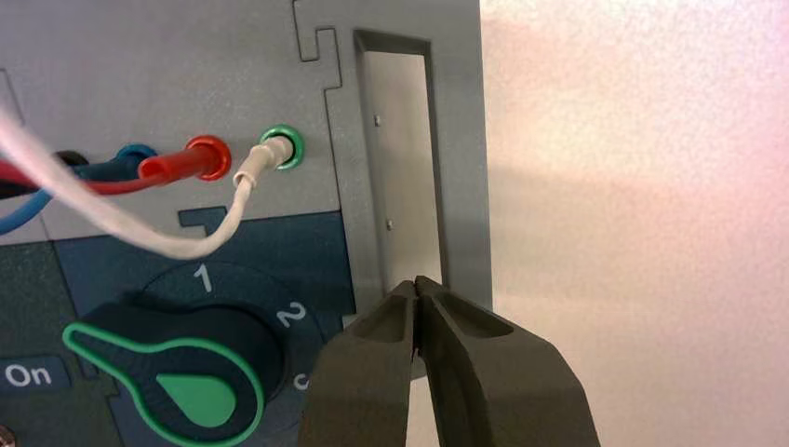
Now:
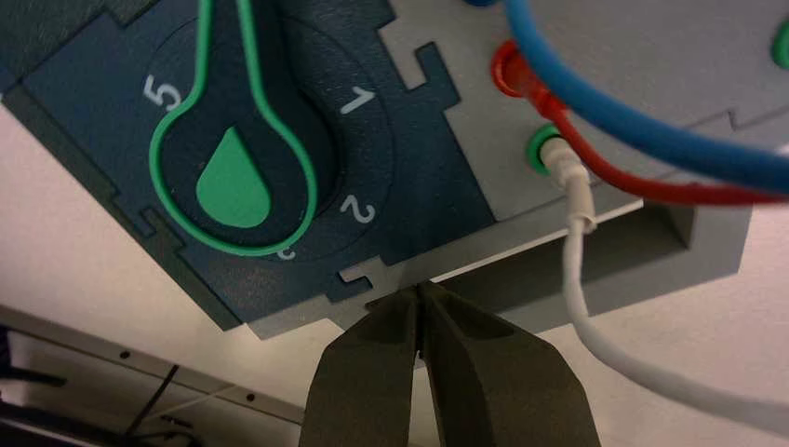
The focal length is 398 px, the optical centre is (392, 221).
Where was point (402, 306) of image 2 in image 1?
on the gripper
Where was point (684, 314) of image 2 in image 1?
hidden
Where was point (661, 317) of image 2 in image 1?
hidden
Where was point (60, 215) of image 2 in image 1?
out of view
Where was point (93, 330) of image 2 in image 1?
out of view
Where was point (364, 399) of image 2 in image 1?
on the gripper
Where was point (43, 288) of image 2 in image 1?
out of view
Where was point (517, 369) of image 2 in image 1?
on the gripper
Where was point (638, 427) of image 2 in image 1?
out of view
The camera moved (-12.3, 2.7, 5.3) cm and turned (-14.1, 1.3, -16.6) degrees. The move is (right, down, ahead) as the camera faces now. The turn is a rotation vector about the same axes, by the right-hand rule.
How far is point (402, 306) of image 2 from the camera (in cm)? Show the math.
Same point in image 1: it moves with the camera, so can't triangulate
Estimated depth ≈ 10.8 cm
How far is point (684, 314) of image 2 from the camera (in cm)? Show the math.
Same point in image 1: hidden, so can't triangulate
Estimated depth ≈ 23.2 cm
